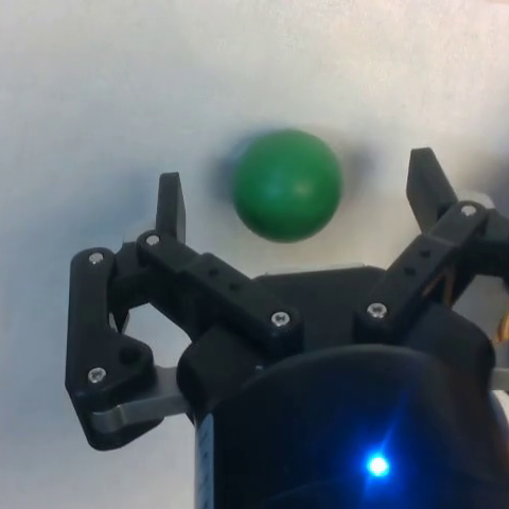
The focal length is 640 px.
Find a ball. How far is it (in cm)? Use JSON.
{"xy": [288, 185], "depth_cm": 23.3}
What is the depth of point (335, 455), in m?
0.103
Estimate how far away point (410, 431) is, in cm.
10.5
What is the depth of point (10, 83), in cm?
25.4
